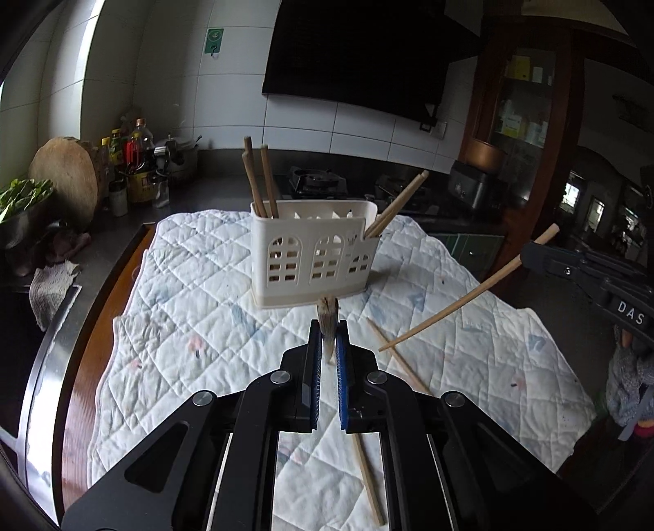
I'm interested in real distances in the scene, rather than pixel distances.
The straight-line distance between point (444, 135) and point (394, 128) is thirty-five centimetres.
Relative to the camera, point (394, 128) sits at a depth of one hundred sixteen centimetres.
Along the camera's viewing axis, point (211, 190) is eighty-three centimetres out.
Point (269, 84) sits eighty-three centimetres from the camera.
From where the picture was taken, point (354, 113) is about one hundred seven centimetres away.
